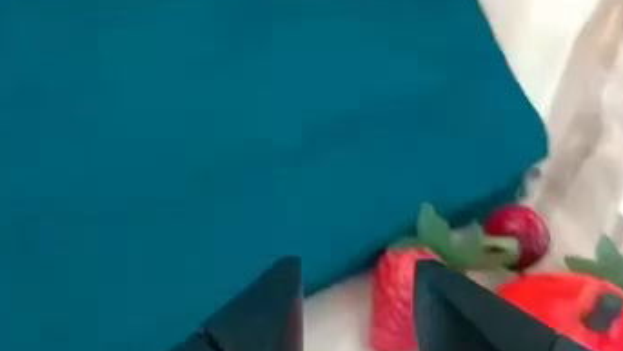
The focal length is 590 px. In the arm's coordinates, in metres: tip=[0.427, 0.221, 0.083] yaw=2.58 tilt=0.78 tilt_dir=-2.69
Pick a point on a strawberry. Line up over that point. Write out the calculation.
Strawberry: pixel (516, 222)
Spot straight below the gripper: (245, 306)
Offset right in the picture ~ 0.095 m
Offset up in the picture ~ 0.031 m
Picture right, in the arm's axes = (cos(yaw), sin(yaw)) = (cos(2.58), sin(2.58)) = (-0.846, 0.533)
Picture up, in the arm's axes = (-sin(yaw), cos(yaw)) = (-0.533, -0.846)
Move = offset right * picture right + offset up * picture up = 0.095 * (-0.846, 0.533) + 0.031 * (-0.533, -0.846) = (-0.097, 0.024) m
Target = tip + move = (0.427, 0.221) + (-0.097, 0.024) = (0.330, 0.245) m
Distance to move = sqrt((-0.097)**2 + 0.024**2) = 0.100 m
Lined up already (within 0.02 m)? 0.100 >= 0.02, so no
